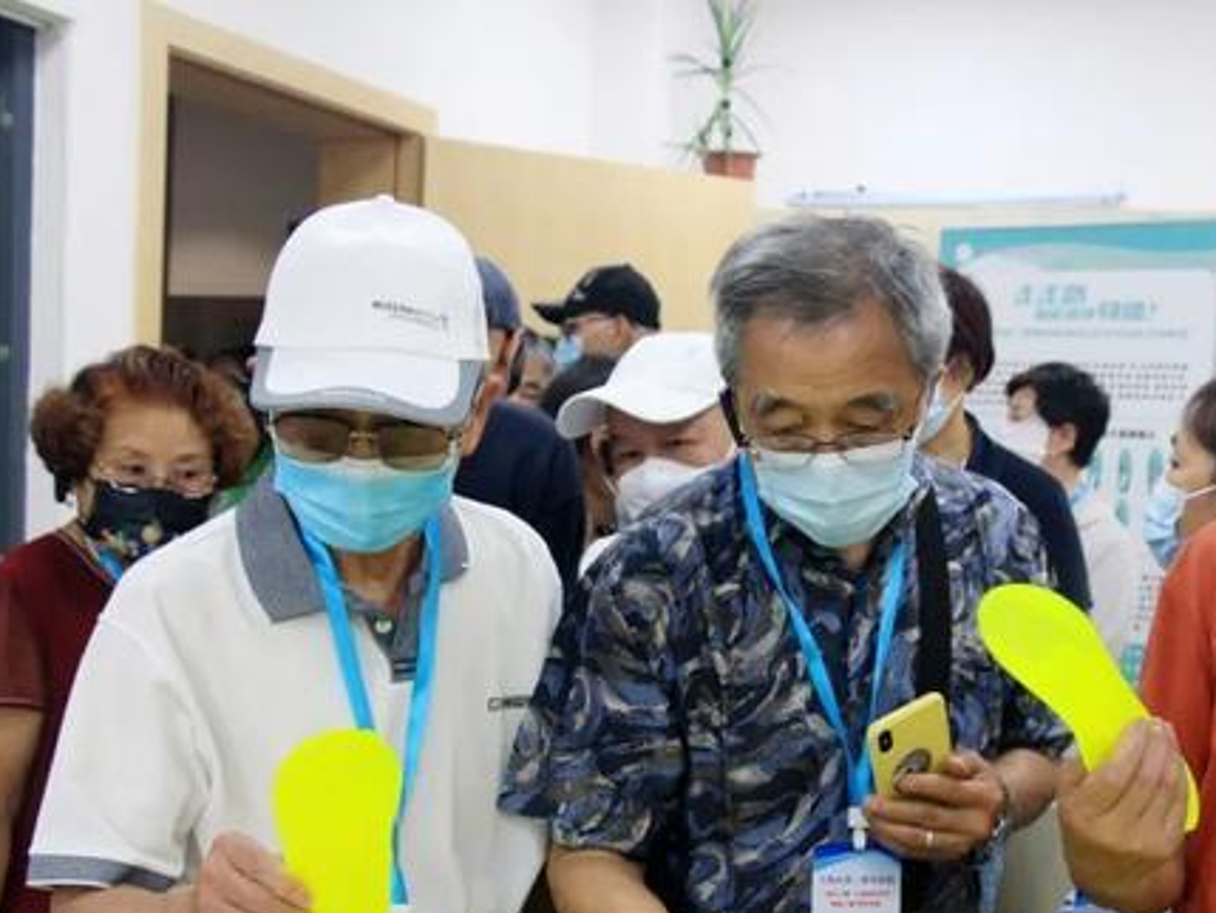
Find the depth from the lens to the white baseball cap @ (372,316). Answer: 2.065 m
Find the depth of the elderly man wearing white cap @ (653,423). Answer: 3.252 m
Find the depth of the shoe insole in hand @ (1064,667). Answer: 1.895 m
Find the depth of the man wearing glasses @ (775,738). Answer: 2.100 m
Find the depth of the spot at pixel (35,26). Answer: 4.104 m
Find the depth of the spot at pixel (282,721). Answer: 2.035 m
